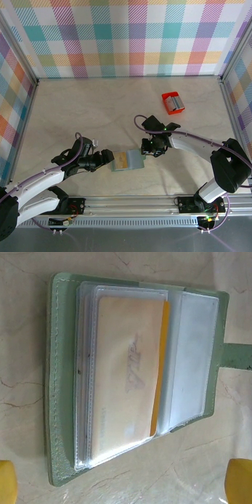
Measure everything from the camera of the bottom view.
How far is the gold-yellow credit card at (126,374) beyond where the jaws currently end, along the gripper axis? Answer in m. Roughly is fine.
0.07 m
